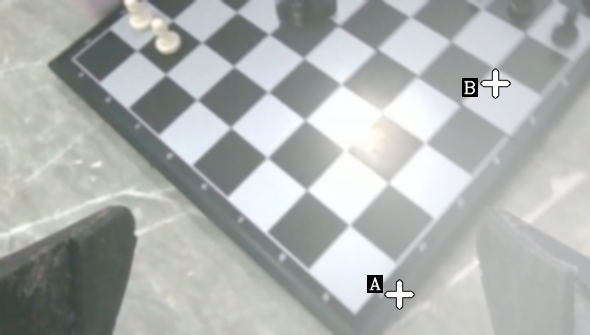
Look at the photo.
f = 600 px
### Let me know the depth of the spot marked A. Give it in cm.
Maybe 29.7 cm.

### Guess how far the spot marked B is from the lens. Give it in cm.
Maybe 33.9 cm.

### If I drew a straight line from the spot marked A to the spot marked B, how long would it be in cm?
The distance is about 13.5 cm.

